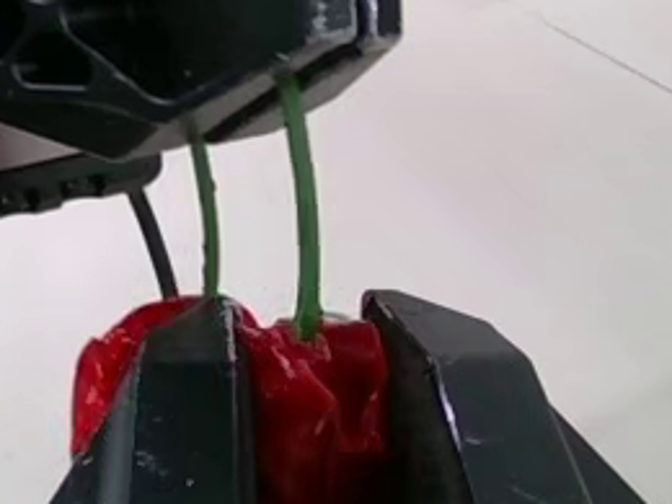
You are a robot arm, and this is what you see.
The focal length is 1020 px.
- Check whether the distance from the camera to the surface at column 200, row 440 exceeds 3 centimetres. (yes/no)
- Yes
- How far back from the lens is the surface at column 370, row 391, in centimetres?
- 8.4 centimetres
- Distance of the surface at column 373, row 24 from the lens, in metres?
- 0.079 metres
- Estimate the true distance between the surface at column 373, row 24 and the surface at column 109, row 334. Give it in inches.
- 1.5 inches
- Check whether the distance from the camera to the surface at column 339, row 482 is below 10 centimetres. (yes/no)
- Yes
